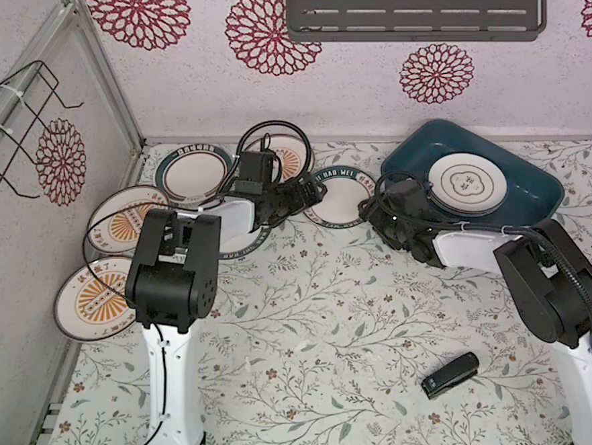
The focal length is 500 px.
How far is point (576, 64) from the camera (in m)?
1.14
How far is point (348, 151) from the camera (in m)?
1.23
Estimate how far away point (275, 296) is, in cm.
97.4
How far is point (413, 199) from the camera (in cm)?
84.7
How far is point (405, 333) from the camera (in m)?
0.92
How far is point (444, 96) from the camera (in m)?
1.21
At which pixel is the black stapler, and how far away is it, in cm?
(470, 361), 84.9 cm
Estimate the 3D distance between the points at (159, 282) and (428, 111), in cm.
83.1
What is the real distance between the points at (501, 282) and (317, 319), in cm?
37.1
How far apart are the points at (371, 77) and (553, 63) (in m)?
0.41
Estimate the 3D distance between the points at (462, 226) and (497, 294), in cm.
29.9
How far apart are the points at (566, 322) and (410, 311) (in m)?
0.40
